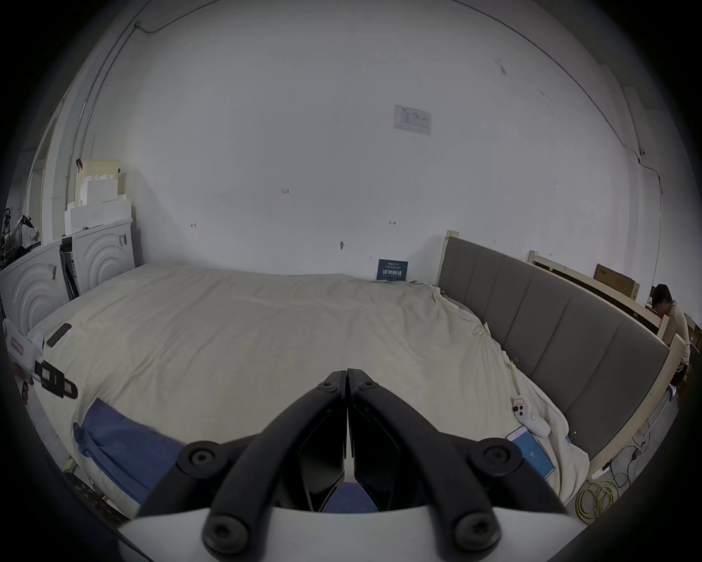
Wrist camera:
- the surface at x=460, y=196 depth (from camera): 108 centimeters
- the surface at x=450, y=429 camera depth: 32 centimeters
- the surface at x=304, y=305 or the surface at x=267, y=345 in front: the surface at x=267, y=345
